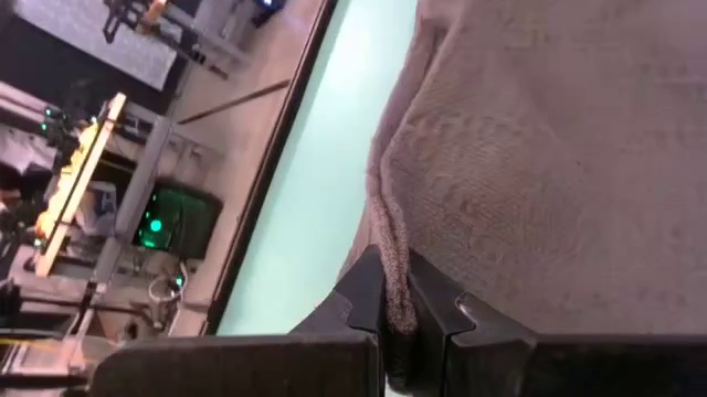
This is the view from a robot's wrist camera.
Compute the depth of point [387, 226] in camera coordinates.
0.094 m
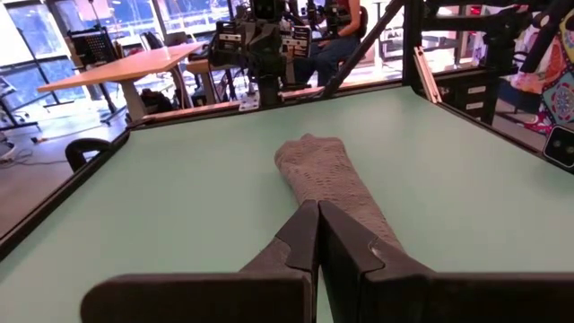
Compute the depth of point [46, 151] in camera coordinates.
3.316 m
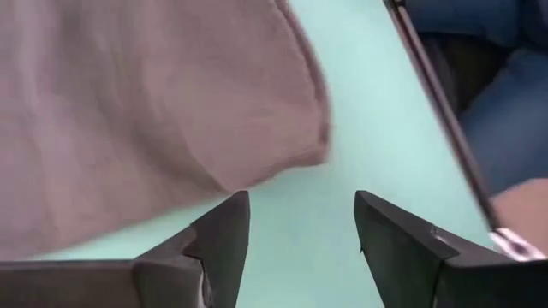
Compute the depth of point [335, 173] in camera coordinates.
0.228 m
